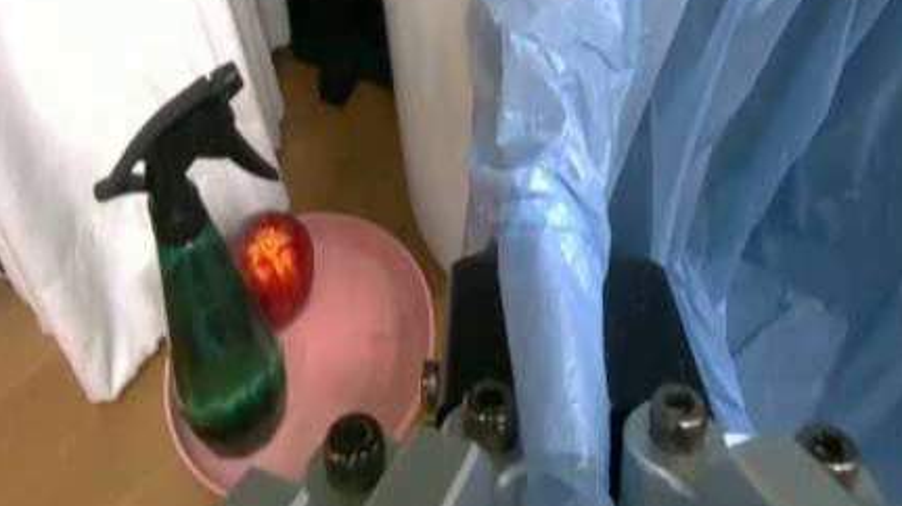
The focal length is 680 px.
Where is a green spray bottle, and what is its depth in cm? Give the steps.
Location: (222, 341)
Edge pixels: (158, 111), (278, 415)
Size in pixels = sqrt((278 - 158)^2 + (415 - 111)^2) = 327 px
Physical size ≈ 20.5 cm
Depth = focal length * physical size / size in pixels = 680 * 20.5 / 327 = 42.6 cm
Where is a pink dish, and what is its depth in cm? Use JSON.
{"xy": [356, 346], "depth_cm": 56.7}
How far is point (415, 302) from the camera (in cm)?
57.0
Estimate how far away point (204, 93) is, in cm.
38.7
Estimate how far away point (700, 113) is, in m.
0.186
